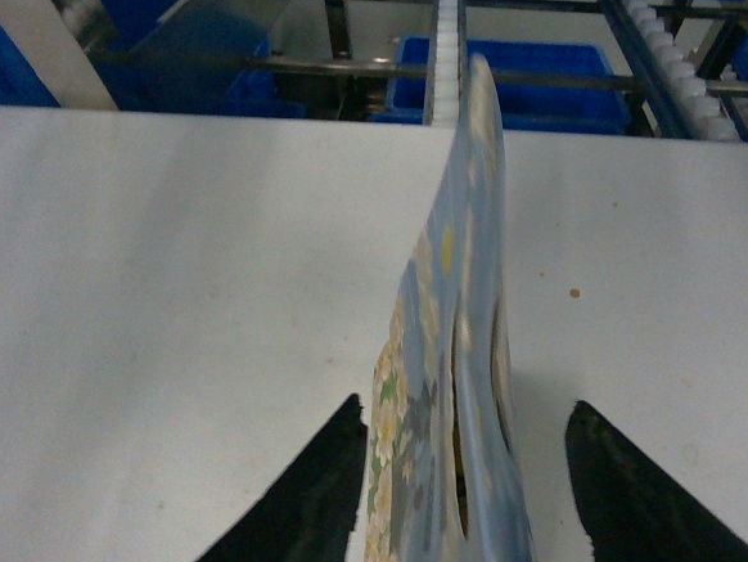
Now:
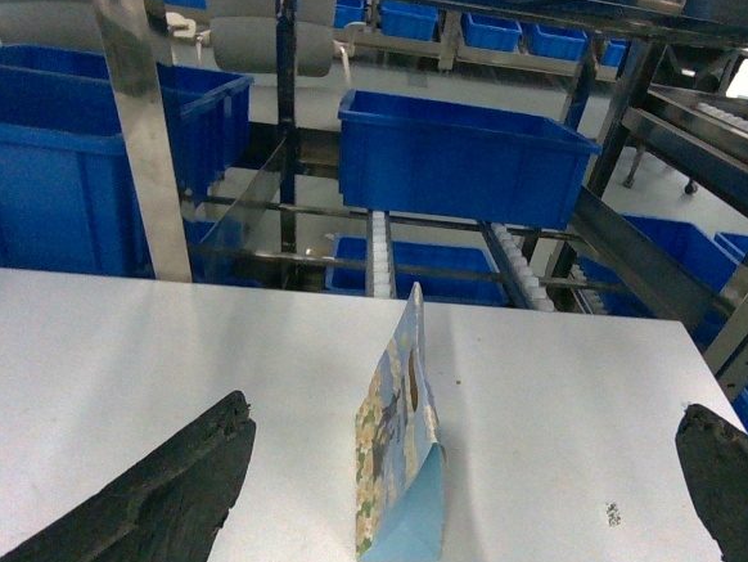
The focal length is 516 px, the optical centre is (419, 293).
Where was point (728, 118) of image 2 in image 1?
out of view
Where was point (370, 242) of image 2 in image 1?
[434, 33]
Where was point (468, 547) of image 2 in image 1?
out of view
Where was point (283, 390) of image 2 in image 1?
[248, 310]
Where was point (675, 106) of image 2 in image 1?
out of view
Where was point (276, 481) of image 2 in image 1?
[219, 503]
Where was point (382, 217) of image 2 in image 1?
out of view
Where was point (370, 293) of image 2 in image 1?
[428, 117]
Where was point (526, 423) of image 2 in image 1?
[709, 383]
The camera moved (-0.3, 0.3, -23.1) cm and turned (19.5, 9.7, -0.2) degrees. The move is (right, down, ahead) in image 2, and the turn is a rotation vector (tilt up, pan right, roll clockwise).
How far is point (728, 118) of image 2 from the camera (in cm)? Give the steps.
Match in image 1: out of view, so can't triangulate
Depth ≈ 112.2 cm
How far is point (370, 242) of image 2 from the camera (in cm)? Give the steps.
Match in image 1: (434, 33)
Lens distortion: small
Without the rotation = (434, 33) rotated by (-19.5, -9.7, 0.2) degrees = (349, 226)
Disparity in x = 349 - 370 = -21 px
Pixels from centre = 349 - 419 = -70 px
Depth = (focal length * move right - pixels from centre * move ahead) / disparity = (516 * (-0.3) - (-70) * (-23.1)) / (-21) = (-154.8 - 1617) / (-21) = -1771.8 / (-21) = 84.4 cm
